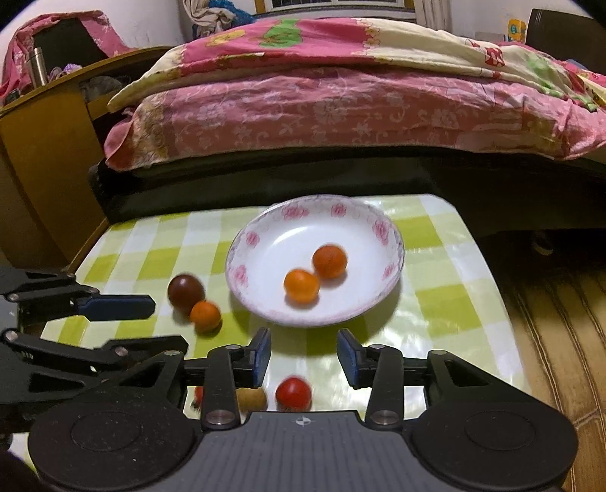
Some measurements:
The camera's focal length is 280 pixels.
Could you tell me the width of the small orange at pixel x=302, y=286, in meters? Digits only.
0.034
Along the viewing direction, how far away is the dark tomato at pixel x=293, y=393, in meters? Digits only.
0.192
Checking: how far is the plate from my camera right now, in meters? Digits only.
0.331
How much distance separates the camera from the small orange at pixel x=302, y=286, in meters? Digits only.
0.256
